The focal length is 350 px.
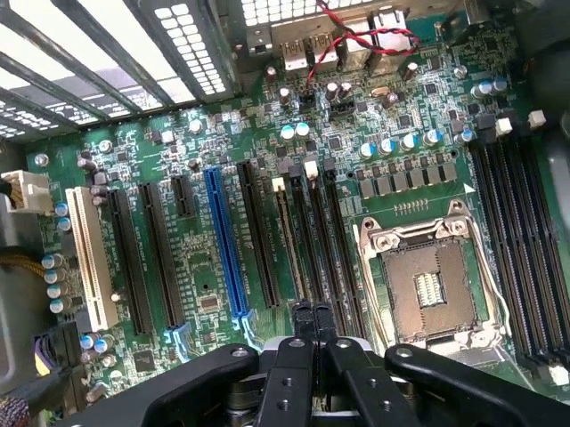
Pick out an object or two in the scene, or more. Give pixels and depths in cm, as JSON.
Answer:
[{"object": "empty processor socket", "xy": [427, 290], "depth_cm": 21.4}]

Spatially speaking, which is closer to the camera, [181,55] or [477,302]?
[181,55]

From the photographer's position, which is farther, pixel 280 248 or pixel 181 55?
pixel 280 248

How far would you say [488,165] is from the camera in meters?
0.214

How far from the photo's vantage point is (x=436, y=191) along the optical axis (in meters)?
0.216

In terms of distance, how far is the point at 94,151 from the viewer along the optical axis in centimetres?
22.0

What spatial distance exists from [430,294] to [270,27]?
0.181 meters

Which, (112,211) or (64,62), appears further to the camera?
(112,211)

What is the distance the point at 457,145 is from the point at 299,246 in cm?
11.7

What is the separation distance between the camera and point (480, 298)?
214 mm

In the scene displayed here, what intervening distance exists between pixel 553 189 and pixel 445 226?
7.3 centimetres

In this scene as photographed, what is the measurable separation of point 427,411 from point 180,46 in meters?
0.162

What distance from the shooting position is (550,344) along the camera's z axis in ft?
0.688

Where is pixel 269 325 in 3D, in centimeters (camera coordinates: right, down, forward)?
(-0.9, 6.6, 21.6)

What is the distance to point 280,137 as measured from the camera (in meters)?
0.219

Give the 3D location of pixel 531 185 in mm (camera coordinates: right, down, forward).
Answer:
(151, -20, 212)

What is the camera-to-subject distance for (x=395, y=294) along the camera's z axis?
213 mm

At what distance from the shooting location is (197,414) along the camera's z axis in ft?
0.292
